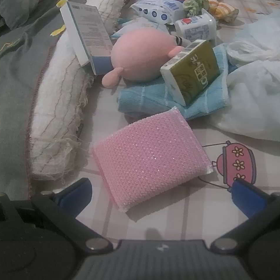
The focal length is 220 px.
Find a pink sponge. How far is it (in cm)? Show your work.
Position in the image: (149, 156)
Opposite edges: (104, 179), (195, 136)
Size in pixels = sqrt((195 - 104)**2 + (179 - 136)**2) = 101 px
Actual size ~ 11.2 cm
Distance = focal length * actual size / size in pixels = 220 * 11.2 / 101 = 24.4 cm
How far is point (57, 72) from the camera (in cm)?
26.7
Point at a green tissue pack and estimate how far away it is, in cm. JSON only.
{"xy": [193, 70], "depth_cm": 26.0}
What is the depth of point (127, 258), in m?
0.054
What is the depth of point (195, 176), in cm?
22.6
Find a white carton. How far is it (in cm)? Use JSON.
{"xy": [87, 35], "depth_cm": 29.5}
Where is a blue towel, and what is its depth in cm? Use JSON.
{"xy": [148, 101], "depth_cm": 26.3}
